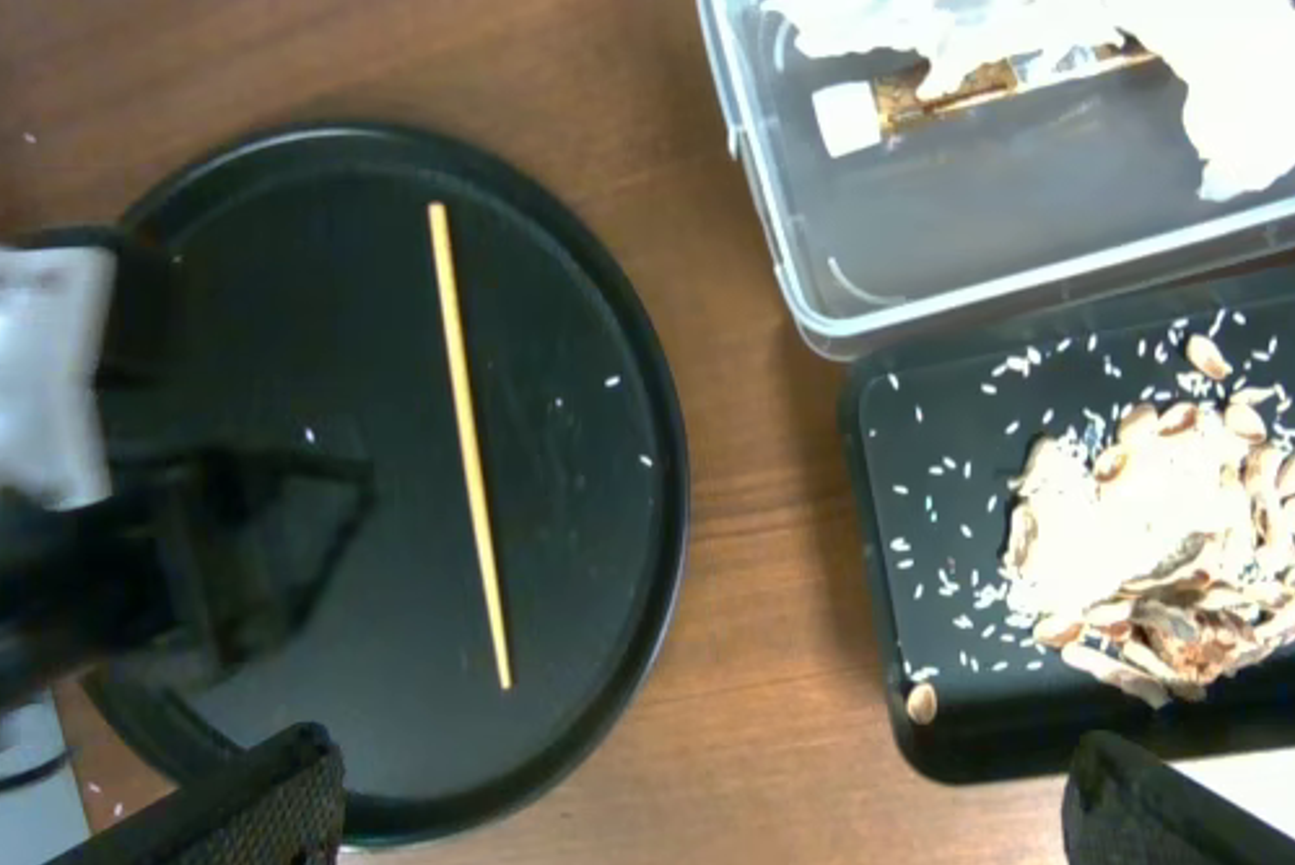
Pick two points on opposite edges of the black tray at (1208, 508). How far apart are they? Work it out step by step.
Real size ≈ 19.5 cm
Edges: (1183, 288), (1236, 749)
Size in the image = √((1236 − 1183)² + (749 − 288)²) = 464 px
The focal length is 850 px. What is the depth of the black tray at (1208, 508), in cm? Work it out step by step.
Distance = focal length × real size / size in the image = 850 × 19.5 / 464 = 35.7 cm
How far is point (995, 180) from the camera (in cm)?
37.2
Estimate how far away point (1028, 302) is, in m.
0.371
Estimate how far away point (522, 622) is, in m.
0.419
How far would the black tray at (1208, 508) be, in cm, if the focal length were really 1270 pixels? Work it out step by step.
Distance = focal length × real size / size in the image = 1270 × 19.5 / 464 = 53.4 cm
